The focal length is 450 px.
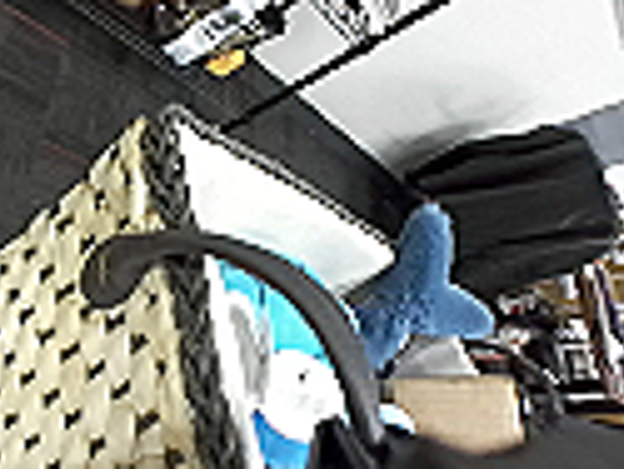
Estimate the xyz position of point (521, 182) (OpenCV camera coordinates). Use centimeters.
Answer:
(73.0, -18.3, 164.9)

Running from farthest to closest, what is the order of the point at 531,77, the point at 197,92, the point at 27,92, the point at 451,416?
the point at 531,77 → the point at 197,92 → the point at 27,92 → the point at 451,416

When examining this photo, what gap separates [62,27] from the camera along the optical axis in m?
1.091

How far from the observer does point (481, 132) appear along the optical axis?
6.756 ft

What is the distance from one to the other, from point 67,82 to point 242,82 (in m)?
0.695

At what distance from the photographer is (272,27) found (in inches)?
41.74

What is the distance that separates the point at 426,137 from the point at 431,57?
47.3 cm

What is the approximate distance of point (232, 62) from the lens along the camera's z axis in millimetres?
1188

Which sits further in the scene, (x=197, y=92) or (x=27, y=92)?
(x=197, y=92)

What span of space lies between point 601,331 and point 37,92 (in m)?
2.025

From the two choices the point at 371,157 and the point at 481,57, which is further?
the point at 371,157

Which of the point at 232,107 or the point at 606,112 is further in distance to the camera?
the point at 606,112

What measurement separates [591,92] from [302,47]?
1.138 m

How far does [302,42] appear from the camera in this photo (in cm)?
158.0

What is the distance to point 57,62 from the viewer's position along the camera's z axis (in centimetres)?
105.4

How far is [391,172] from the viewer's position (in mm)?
2342

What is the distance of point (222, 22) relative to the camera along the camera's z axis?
3.352ft

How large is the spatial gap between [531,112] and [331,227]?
1844 mm

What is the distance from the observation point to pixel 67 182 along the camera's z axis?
99.1 cm

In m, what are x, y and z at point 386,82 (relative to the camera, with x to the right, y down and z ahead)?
(0.284, -0.587, 1.775)

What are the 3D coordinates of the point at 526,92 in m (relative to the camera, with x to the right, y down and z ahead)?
(0.826, -0.551, 1.833)

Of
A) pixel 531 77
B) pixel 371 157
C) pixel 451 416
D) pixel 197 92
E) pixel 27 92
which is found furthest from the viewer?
pixel 371 157

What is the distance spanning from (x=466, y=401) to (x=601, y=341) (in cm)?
173.9
